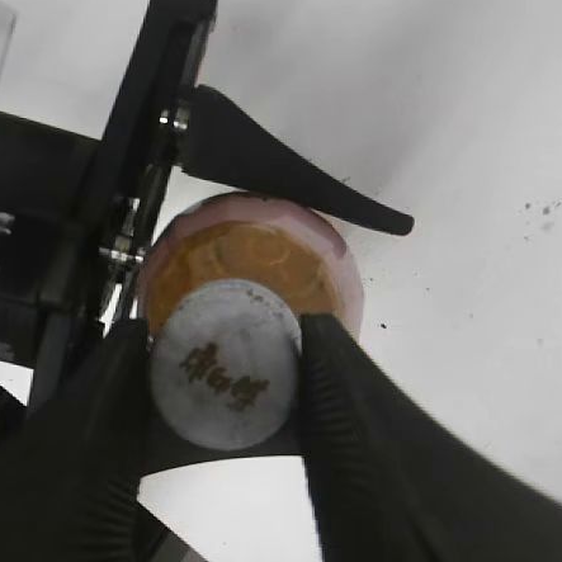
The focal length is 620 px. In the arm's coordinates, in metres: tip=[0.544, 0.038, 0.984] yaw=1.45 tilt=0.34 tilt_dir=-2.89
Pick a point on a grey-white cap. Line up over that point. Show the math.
Grey-white cap: at (226, 362)
Where the gripper would land: (226, 364)
Offset right in the picture ~ 0.002 m
Offset up in the picture ~ 0.003 m
Picture right, in the arm's axes = (cos(yaw), sin(yaw)) = (cos(1.45), sin(1.45)) = (0.121, 0.993)
Picture up, in the arm's axes = (-sin(yaw), cos(yaw)) = (-0.993, 0.121)
Move = offset right * picture right + offset up * picture up = 0.002 * (0.121, 0.993) + 0.003 * (-0.993, 0.121) = (-0.003, 0.002) m
Target = tip + move = (0.544, 0.038) + (-0.003, 0.002) = (0.541, 0.040) m
Length of the move = sqrt((-0.003)**2 + 0.002**2) = 0.004 m
Lined up before the move (within 0.02 m)? 0.004 < 0.02, so yes
